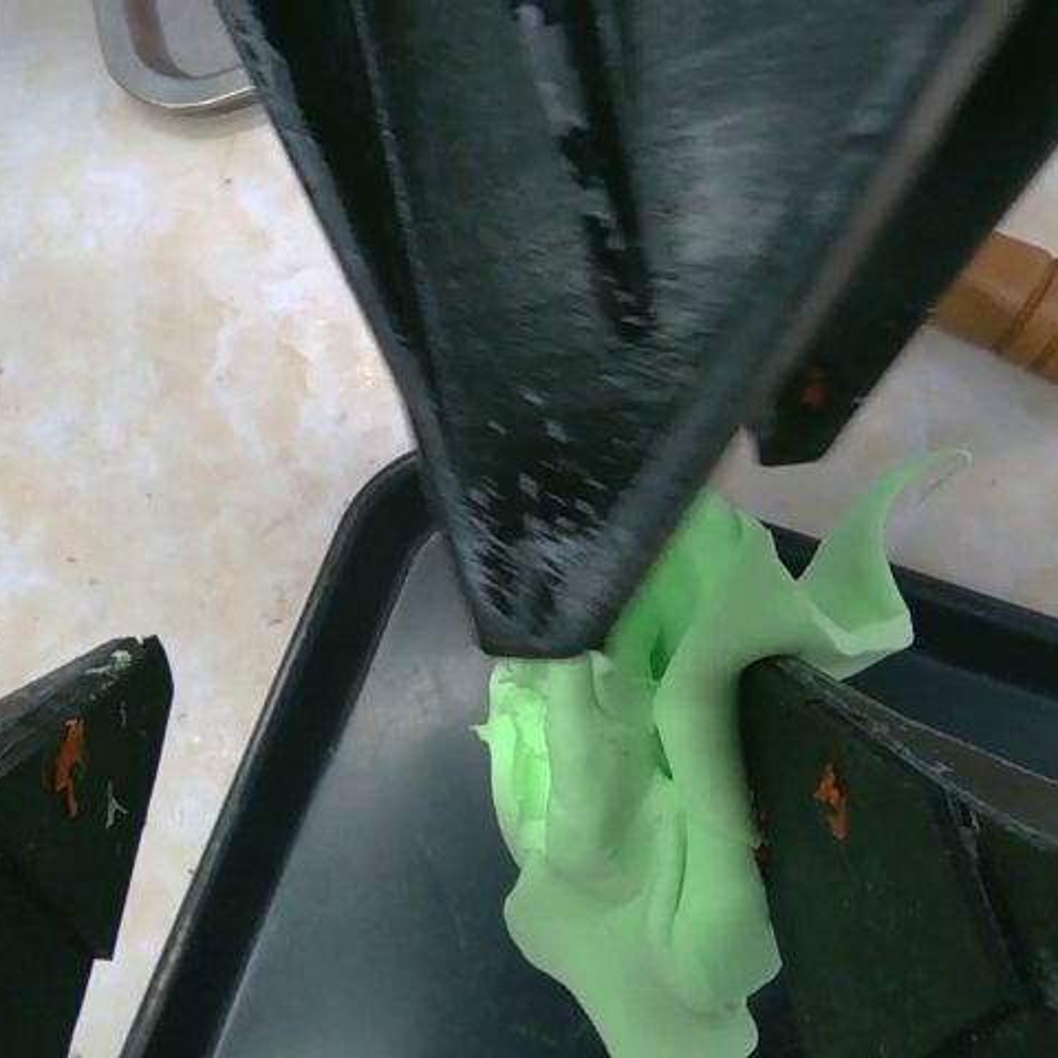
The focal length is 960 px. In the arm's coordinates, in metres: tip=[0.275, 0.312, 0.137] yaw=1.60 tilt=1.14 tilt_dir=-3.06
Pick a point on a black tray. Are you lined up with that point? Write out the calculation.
Black tray: at (342, 957)
Spot straight below the gripper: (497, 726)
Offset right in the image ~ -0.043 m
Offset up in the image ~ -0.061 m
Image right, in the arm's axes = (cos(yaw), sin(yaw)) = (cos(1.60), sin(1.60)) = (-0.029, 1.000)
Image up, in the arm's axes = (-sin(yaw), cos(yaw)) = (-1.000, -0.029)
Move = offset right * image right + offset up * image up = -0.043 * (-0.029, 1.000) + (-0.061) * (-1.000, -0.029) = (0.062, -0.041) m
Target = tip + move = (0.275, 0.312) + (0.062, -0.041) = (0.337, 0.271) m
Distance to move = sqrt(0.062**2 + (-0.041)**2) = 0.074 m
Lined up (within 0.02 m)? 0.074 >= 0.02, so no
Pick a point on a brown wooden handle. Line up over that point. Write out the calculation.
Brown wooden handle: at (1050, 314)
Spot straight below the gripper: (497, 726)
Offset right in the image ~ 0.146 m
Offset up in the image ~ 0.100 m
Image right, in the arm's axes = (cos(yaw), sin(yaw)) = (cos(1.60), sin(1.60)) = (-0.029, 1.000)
Image up, in the arm's axes = (-sin(yaw), cos(yaw)) = (-1.000, -0.029)
Move = offset right * image right + offset up * image up = 0.146 * (-0.029, 1.000) + 0.100 * (-1.000, -0.029) = (-0.104, 0.143) m
Target = tip + move = (0.275, 0.312) + (-0.104, 0.143) = (0.171, 0.455) m
Distance to move = sqrt((-0.104)**2 + 0.143**2) = 0.177 m
Lined up before the move (within 0.02 m)? 0.177 >= 0.02, so no
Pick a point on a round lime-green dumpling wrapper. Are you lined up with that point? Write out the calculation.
Round lime-green dumpling wrapper: at (635, 913)
Spot straight below the gripper: (497, 726)
Offset right in the image ~ 0.028 m
Offset up in the image ~ -0.037 m
Image right, in the arm's axes = (cos(yaw), sin(yaw)) = (cos(1.60), sin(1.60)) = (-0.029, 1.000)
Image up, in the arm's axes = (-sin(yaw), cos(yaw)) = (-1.000, -0.029)
Move = offset right * image right + offset up * image up = 0.028 * (-0.029, 1.000) + (-0.037) * (-1.000, -0.029) = (0.036, 0.029) m
Target = tip + move = (0.275, 0.312) + (0.036, 0.029) = (0.311, 0.341) m
Distance to move = sqrt(0.036**2 + 0.029**2) = 0.046 m
Lined up (within 0.02 m)? 0.046 >= 0.02, so no
